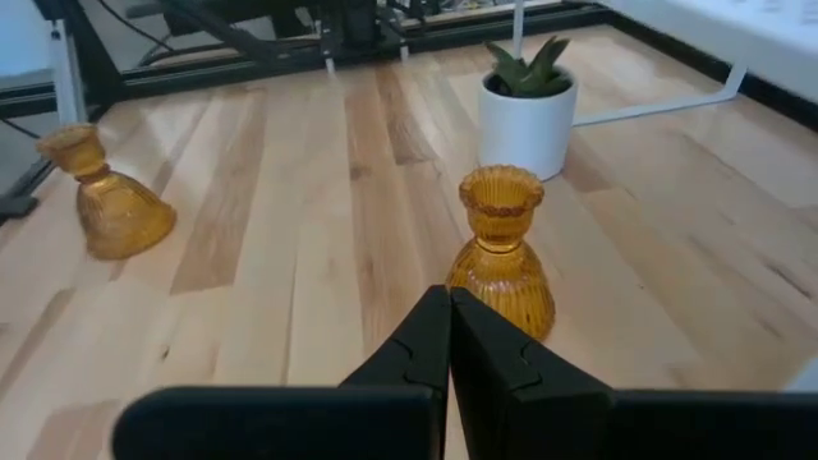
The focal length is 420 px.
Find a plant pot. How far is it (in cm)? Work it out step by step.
Pixel: (524, 123)
Edge pixels: (481, 123), (571, 123)
Size in pixels = 571 - 481 = 90 px
Real size ≈ 6.9 cm
Distance from the camera = focal length × real size / size in pixels = 420 × 6.9 / 90 = 32.2 cm
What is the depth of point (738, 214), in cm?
28.9
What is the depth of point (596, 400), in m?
0.038
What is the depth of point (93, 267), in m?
0.314
